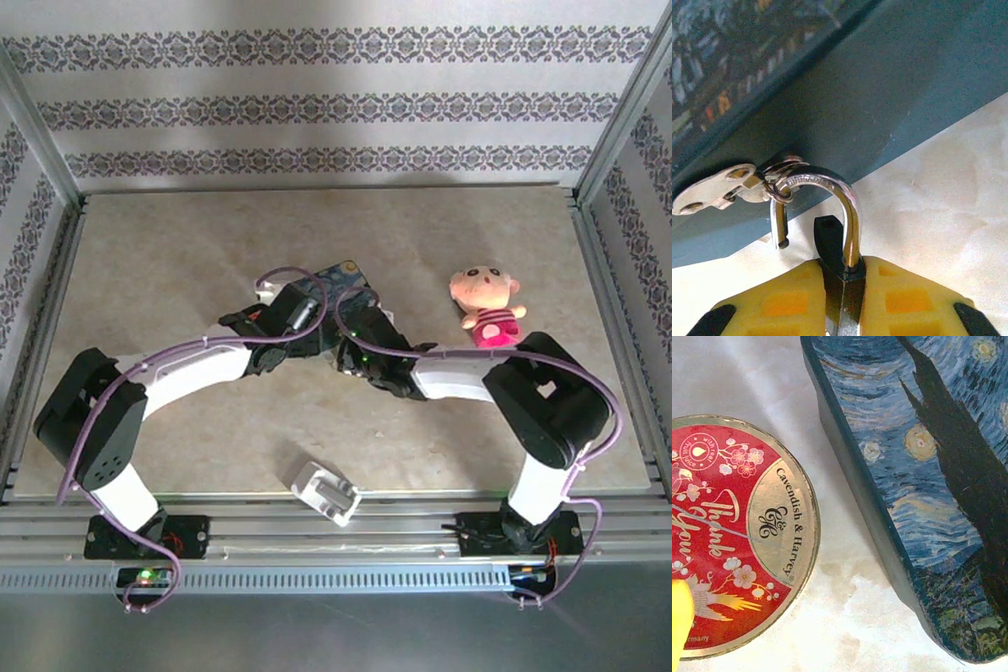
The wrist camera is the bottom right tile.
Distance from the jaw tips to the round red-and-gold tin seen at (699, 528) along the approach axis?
1.5 inches
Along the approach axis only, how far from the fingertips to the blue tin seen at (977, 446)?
1.2 inches
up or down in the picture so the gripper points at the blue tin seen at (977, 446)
Up
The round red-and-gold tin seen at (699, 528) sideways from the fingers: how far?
Left 2.5 inches
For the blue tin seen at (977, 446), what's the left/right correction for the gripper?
Right 1.6 inches
